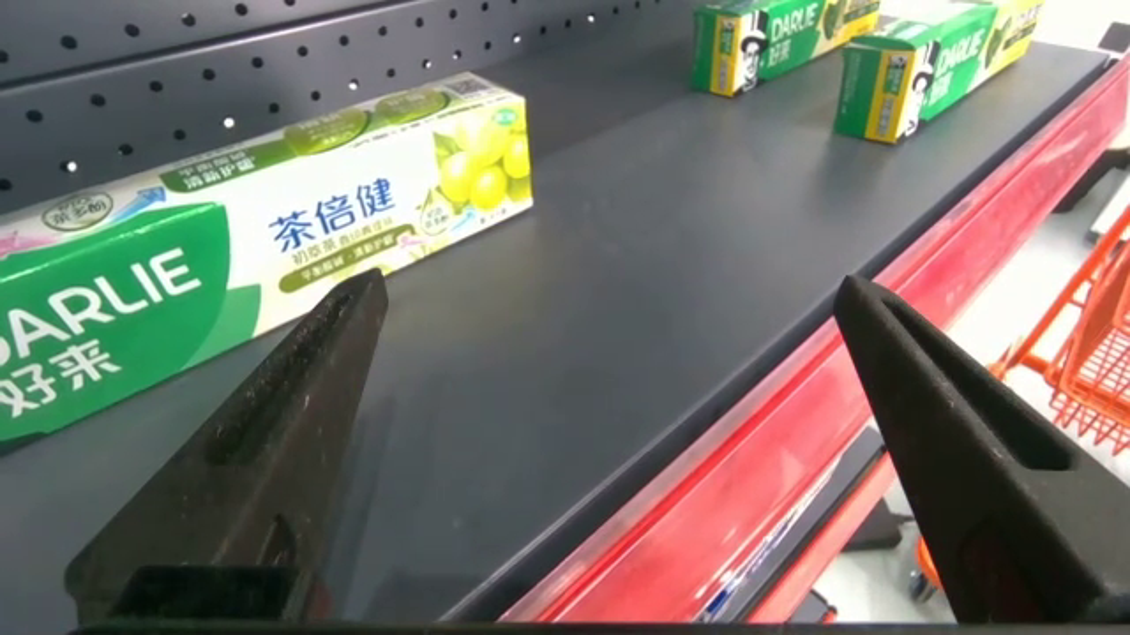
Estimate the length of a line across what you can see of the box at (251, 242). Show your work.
Actual size ≈ 6.2 cm
Opposite edges: (221, 150), (279, 324)
Size in pixels = √((279 - 221)² + (324 - 150)²) = 183 px
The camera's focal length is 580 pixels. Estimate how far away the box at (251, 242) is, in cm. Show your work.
Distance from the camera = focal length × actual size / size in pixels = 580 × 6.2 / 183 = 19.7 cm
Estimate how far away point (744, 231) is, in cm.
24.6
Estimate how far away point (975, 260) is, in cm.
25.9
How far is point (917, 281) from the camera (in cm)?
22.7
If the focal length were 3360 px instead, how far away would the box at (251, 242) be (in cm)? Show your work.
Distance from the camera = focal length × actual size / size in pixels = 3360 × 6.2 / 183 = 113.8 cm
